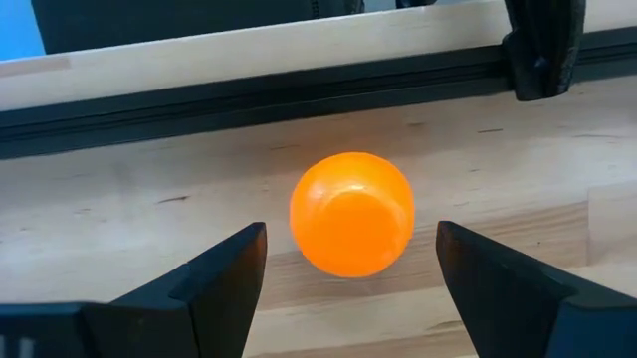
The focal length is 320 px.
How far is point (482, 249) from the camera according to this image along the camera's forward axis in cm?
8.2

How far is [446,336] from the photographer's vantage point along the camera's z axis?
175 millimetres

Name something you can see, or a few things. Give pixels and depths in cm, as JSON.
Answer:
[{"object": "black frame rail", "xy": [298, 94], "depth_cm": 14.2}, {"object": "orange ball", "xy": [352, 213], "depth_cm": 11.7}]

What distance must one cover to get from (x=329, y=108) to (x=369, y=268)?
71 mm

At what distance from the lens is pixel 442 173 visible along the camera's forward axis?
0.529 feet

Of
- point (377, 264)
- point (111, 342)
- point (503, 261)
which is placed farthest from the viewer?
point (377, 264)

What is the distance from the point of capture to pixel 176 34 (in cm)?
14.7

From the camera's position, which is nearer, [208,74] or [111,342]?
[111,342]

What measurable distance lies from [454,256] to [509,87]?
9.2 cm

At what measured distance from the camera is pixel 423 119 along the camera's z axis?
157 mm

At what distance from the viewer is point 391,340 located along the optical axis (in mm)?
175

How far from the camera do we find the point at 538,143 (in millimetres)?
160

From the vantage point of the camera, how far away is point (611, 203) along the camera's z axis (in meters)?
0.165

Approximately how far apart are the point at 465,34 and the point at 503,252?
115 millimetres

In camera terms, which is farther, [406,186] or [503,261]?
[406,186]

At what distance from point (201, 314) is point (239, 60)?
122 mm

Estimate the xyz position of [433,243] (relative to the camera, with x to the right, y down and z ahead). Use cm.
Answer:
(5.7, 3.2, 16.7)

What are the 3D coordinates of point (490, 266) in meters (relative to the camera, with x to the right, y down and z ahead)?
(0.039, 0.020, 0.076)
